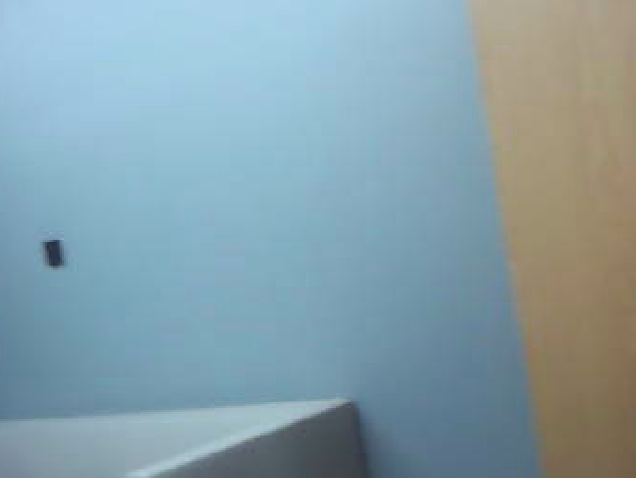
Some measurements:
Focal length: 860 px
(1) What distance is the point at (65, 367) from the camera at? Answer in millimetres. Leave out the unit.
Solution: 3265
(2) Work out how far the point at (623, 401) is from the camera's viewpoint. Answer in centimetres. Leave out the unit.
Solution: 150.4
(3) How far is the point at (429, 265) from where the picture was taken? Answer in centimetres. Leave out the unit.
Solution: 228.3
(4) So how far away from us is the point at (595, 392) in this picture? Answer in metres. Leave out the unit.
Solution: 1.536
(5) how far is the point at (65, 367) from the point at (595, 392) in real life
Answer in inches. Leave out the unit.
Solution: 89.6
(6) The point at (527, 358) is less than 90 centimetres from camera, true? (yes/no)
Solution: no
